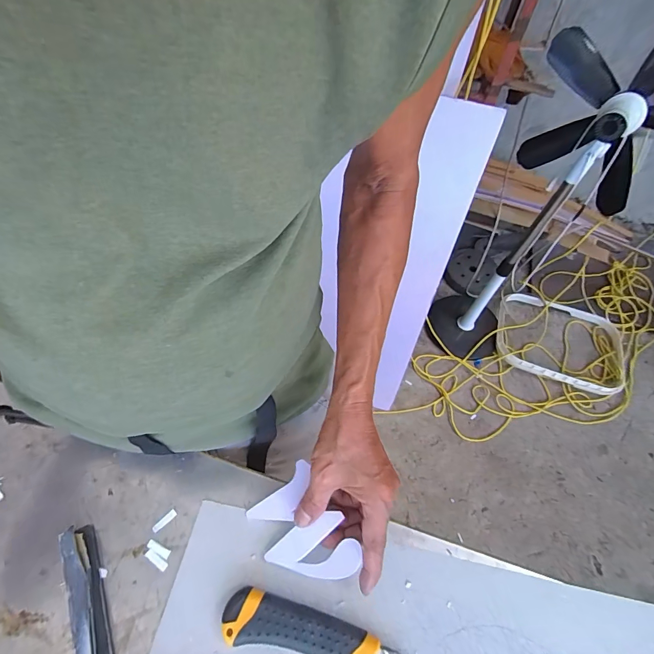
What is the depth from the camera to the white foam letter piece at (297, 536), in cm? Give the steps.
Edges: (295, 463), (361, 565)
Physical size across the view ≈ 11.6 cm
Size in the image = √((361 - 295)² + (565 - 463)²) = 121 px
Focal length ≈ 380 px
Depth = focal length × physical size / size in the image = 380 × 11.6 / 121 = 36.4 cm
